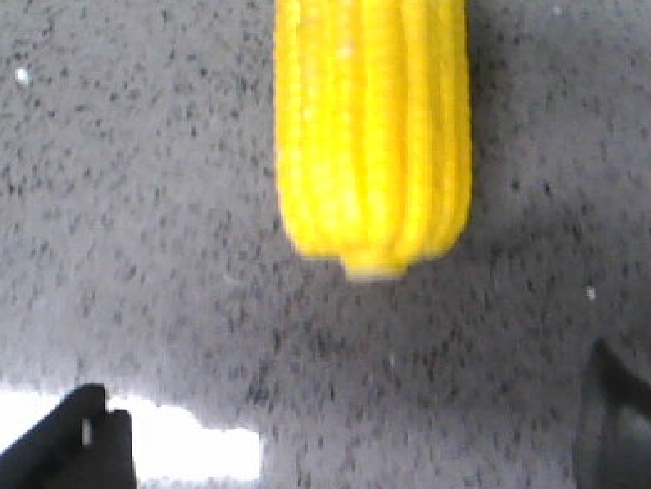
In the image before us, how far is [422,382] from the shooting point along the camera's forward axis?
234 millimetres

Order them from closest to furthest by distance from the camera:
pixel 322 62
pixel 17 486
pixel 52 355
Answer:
pixel 17 486 → pixel 322 62 → pixel 52 355

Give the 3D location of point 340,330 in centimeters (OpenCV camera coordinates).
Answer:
(0.4, 2.4, 23.4)

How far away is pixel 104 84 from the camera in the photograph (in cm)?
23.4

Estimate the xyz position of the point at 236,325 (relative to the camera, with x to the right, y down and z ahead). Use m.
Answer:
(-0.025, 0.023, 0.233)

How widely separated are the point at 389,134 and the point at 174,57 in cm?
7.9

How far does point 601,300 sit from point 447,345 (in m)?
0.046

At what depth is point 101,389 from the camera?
0.371 ft

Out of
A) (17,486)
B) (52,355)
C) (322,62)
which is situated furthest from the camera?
(52,355)

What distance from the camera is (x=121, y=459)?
0.111 metres

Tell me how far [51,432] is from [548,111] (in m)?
0.180

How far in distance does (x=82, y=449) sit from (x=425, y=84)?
123 millimetres

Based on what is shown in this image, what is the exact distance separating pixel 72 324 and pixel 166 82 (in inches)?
2.86

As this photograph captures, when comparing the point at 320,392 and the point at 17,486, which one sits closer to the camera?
the point at 17,486

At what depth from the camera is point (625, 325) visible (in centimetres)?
23.6

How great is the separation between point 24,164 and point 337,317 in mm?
98

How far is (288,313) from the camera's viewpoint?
0.766 ft

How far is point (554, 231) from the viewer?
236 mm

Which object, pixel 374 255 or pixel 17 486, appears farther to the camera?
pixel 374 255

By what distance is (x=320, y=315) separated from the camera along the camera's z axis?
23.4 cm

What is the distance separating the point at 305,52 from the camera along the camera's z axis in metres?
0.194

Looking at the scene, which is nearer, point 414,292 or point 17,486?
point 17,486

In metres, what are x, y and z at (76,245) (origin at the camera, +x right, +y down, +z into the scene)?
(-0.070, 0.000, 0.232)
